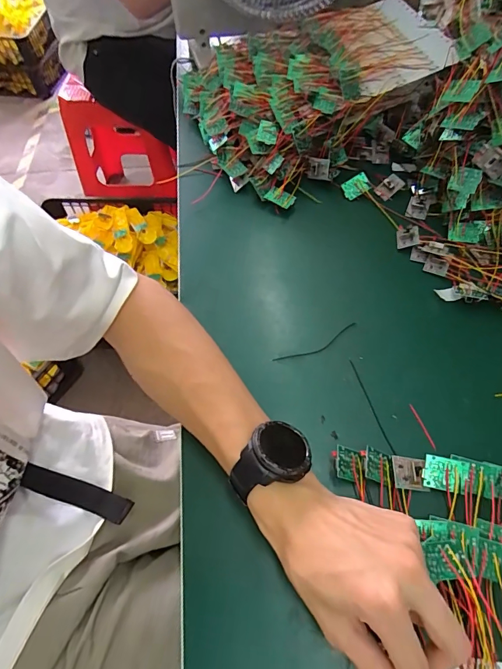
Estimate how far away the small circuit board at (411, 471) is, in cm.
31.9
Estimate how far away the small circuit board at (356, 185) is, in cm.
52.0
